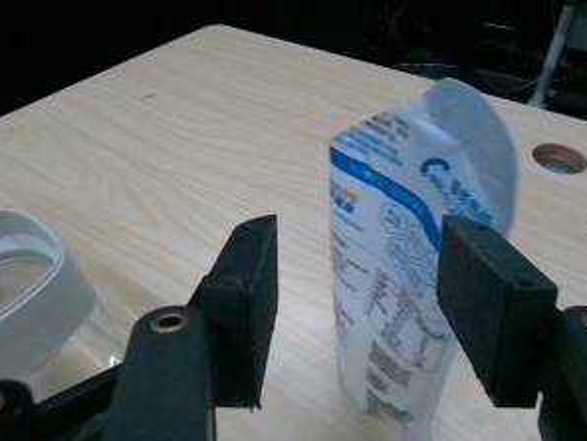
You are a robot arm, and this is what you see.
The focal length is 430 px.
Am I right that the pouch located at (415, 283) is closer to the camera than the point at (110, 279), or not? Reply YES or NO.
YES
